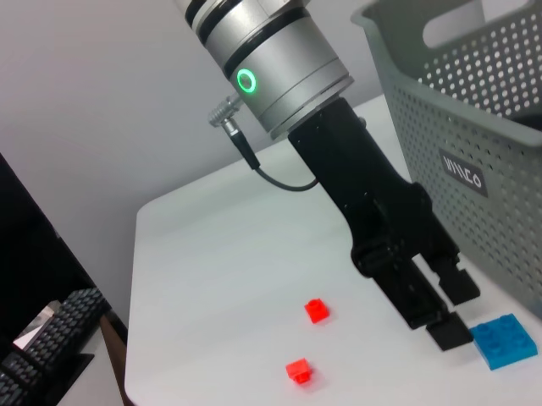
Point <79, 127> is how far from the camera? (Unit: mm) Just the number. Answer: 759
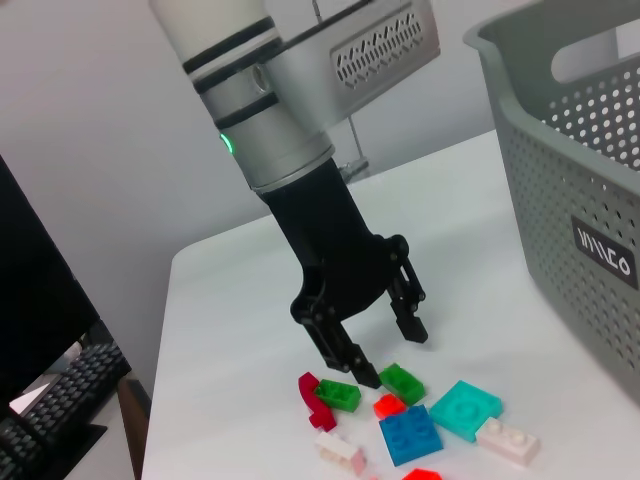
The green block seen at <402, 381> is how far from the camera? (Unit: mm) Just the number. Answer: 411
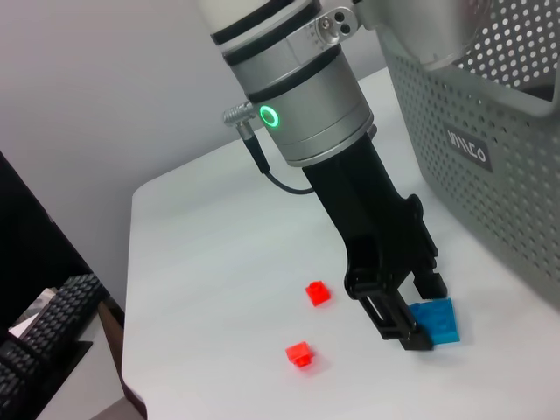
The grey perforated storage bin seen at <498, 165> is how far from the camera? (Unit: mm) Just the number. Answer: 315
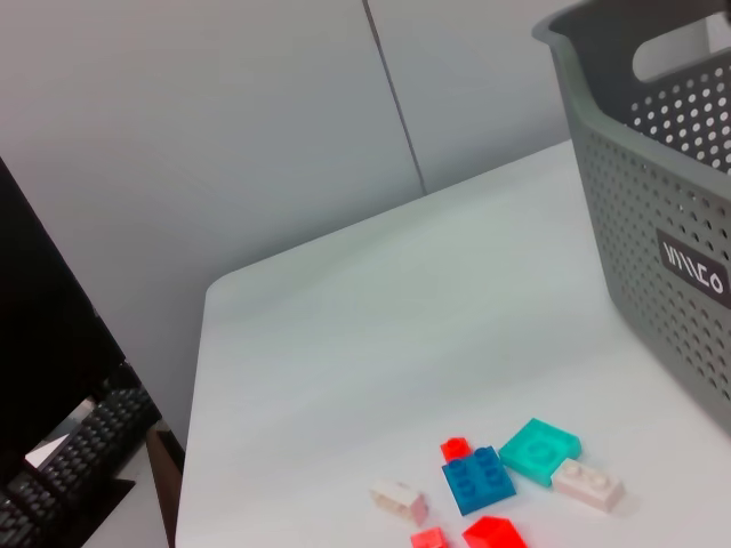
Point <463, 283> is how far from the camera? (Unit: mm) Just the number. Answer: 576
